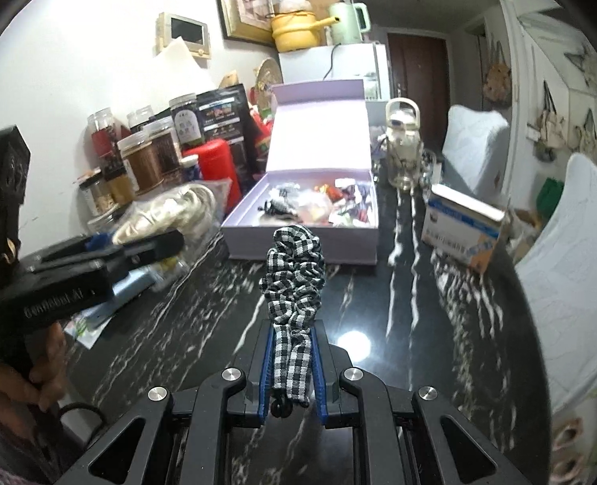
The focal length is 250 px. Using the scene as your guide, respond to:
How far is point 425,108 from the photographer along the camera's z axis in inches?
118.54

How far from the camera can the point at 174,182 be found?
0.407m

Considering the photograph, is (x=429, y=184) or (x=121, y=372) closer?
(x=121, y=372)

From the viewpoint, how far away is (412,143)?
1.513ft

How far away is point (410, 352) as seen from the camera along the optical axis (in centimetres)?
21.1

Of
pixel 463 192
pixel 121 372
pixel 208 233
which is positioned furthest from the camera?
pixel 463 192

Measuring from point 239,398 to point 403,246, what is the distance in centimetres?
34.1

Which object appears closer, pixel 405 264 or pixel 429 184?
pixel 405 264

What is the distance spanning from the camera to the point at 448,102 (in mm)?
2801

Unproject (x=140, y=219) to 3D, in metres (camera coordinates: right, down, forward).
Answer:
(-0.114, -0.019, 0.151)

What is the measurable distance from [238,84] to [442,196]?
501 millimetres

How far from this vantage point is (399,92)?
3.024 metres

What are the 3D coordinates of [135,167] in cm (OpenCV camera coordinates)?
(-26.7, -12.9, 32.7)

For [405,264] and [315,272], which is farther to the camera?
[405,264]

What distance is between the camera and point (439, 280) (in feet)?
0.932

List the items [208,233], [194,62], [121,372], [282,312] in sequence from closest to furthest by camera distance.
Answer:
[282,312] → [208,233] → [121,372] → [194,62]

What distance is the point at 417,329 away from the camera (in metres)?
0.231

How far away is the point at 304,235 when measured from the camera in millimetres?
134

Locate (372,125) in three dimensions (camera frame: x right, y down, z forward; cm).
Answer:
(24.3, -39.0, 72.3)

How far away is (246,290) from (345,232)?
0.491 ft

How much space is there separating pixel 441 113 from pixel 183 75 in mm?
3829

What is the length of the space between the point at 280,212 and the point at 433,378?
318 millimetres

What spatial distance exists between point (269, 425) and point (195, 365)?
108 millimetres
